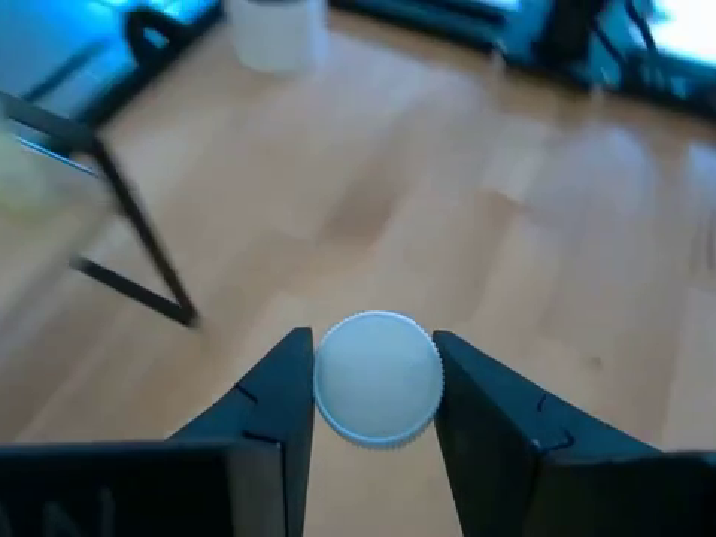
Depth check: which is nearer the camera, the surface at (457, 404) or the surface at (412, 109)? the surface at (457, 404)
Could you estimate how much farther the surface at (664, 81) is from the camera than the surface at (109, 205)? 26.7 centimeters
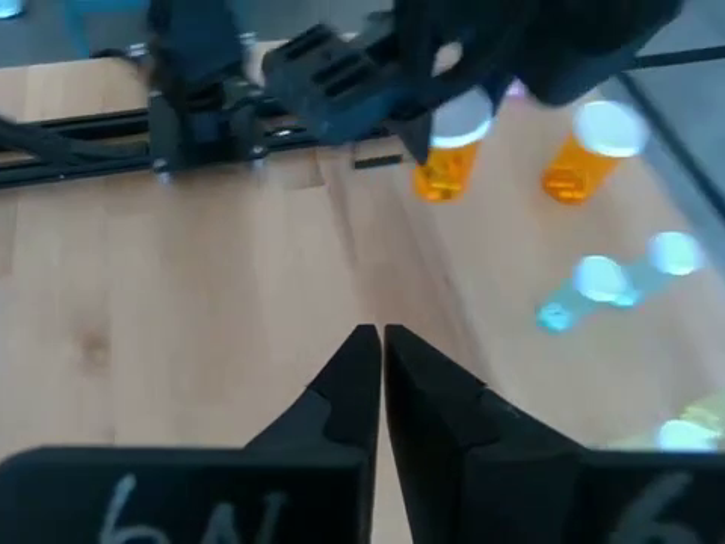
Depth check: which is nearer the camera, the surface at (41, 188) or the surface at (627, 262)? the surface at (627, 262)
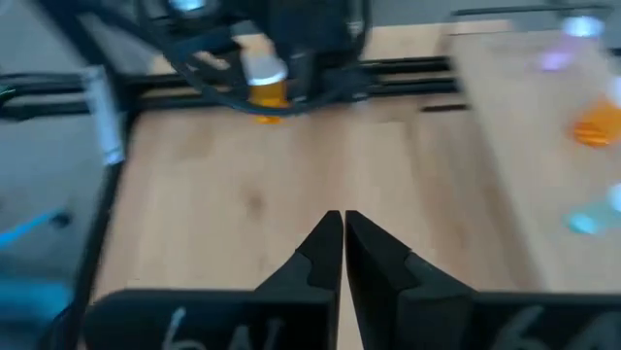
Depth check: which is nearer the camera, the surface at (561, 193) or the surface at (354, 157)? the surface at (561, 193)
